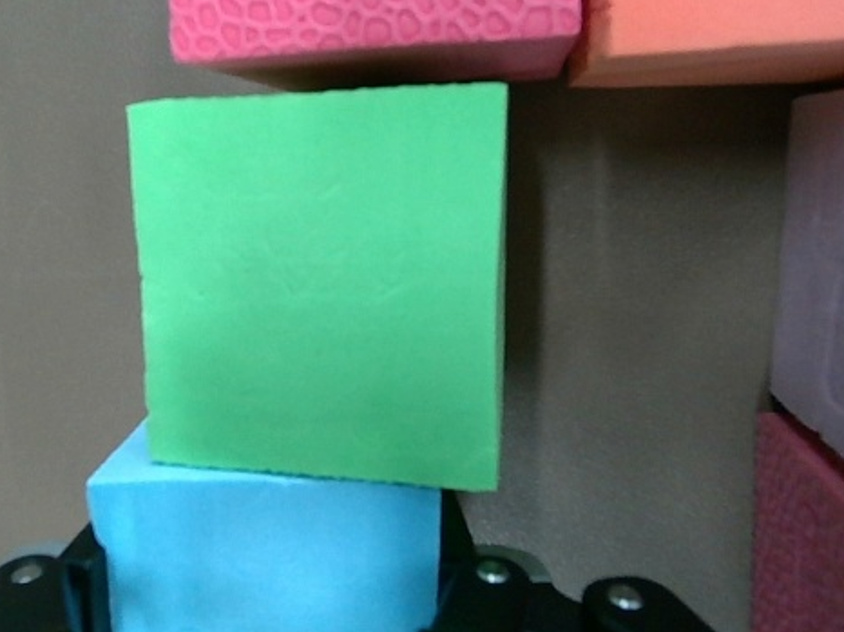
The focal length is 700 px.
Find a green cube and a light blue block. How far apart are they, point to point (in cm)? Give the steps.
Green cube: at (319, 230), depth ≈ 10.7 cm
Light blue block: at (256, 582), depth ≈ 11.8 cm
Gap across the image ≈ 6.0 cm
Depth gap = 11.8 − 10.7 = 1.1 cm
Total distance = √(gap across the image² + depth gap²) = √(6.0² + 1.1²) = 6.1 cm
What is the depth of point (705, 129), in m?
0.144
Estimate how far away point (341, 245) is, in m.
0.107
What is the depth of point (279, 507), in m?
0.116
